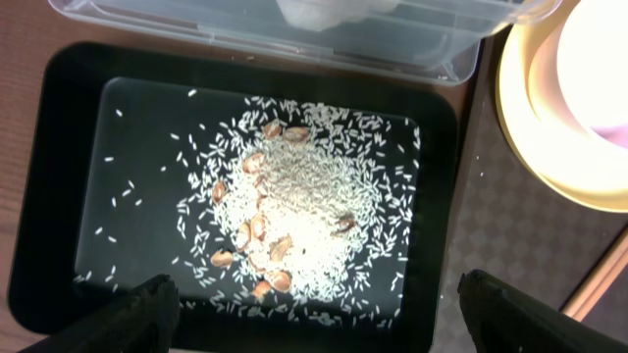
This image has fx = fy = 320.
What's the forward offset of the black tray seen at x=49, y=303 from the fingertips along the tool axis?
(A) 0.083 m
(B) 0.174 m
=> (A) 0.083 m
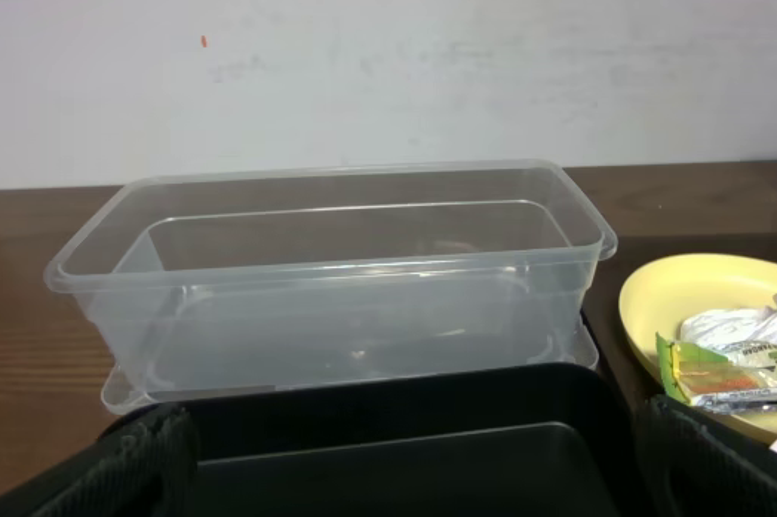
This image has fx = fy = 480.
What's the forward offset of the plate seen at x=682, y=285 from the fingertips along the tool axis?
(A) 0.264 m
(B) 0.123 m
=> (A) 0.264 m
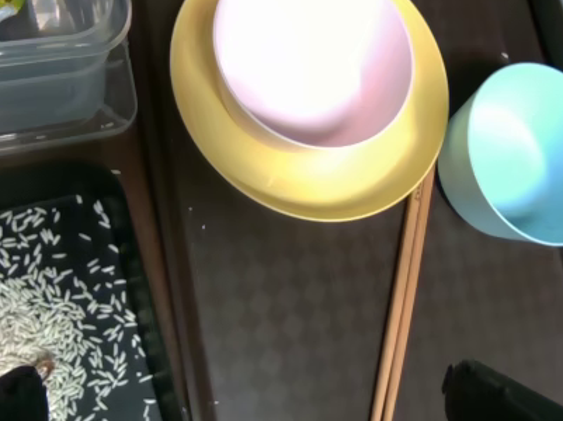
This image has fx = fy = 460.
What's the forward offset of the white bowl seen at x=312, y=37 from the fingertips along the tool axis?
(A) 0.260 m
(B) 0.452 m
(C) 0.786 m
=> (A) 0.260 m
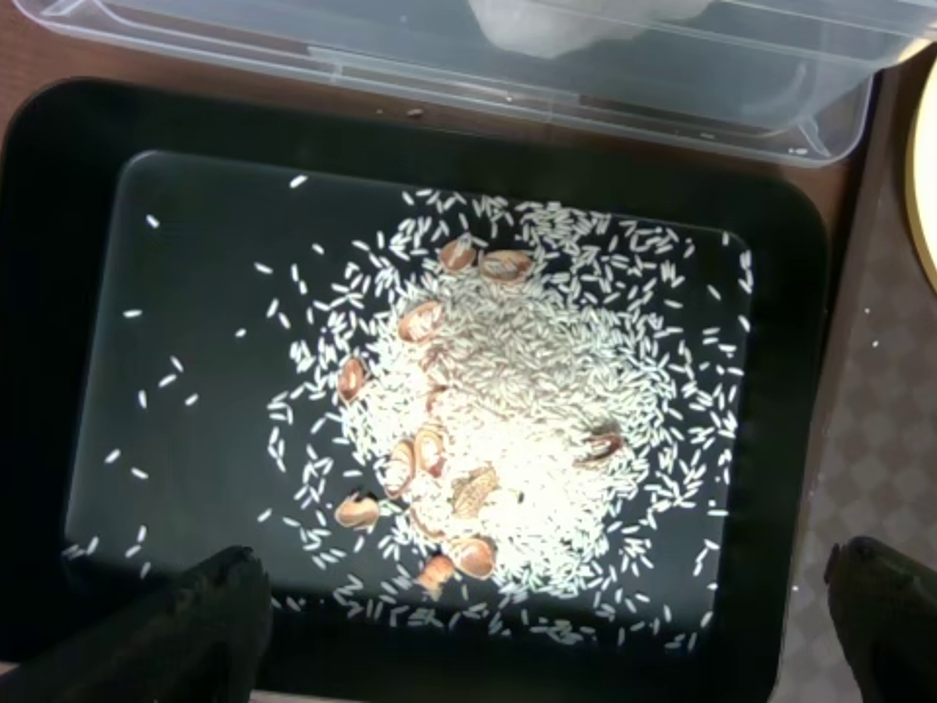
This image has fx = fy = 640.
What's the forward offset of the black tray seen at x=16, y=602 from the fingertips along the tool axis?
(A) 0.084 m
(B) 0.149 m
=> (A) 0.084 m
